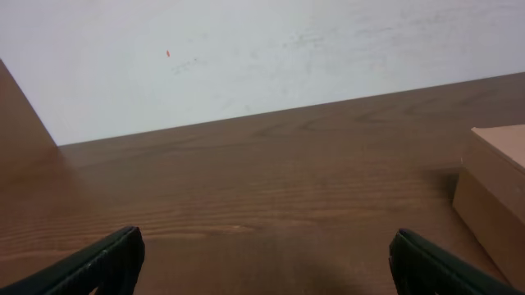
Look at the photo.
Q: Camera distance of the box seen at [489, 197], in cm?
A: ~23.6 cm.
Q: Should the hand be moved left or right to match up with the box?
A: Right.
